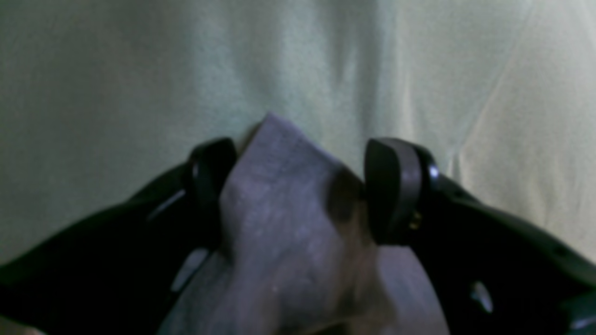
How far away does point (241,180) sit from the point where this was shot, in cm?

10.3

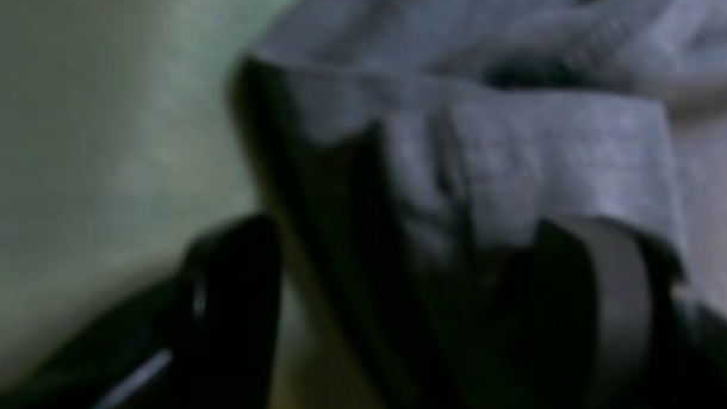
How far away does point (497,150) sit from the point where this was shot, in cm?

11.4

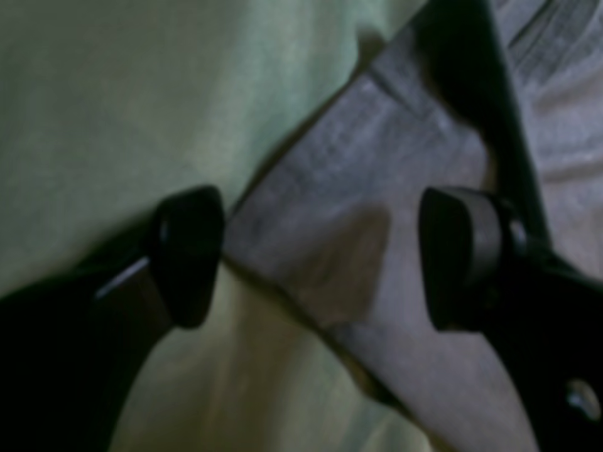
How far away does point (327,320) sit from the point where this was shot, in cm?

14.1

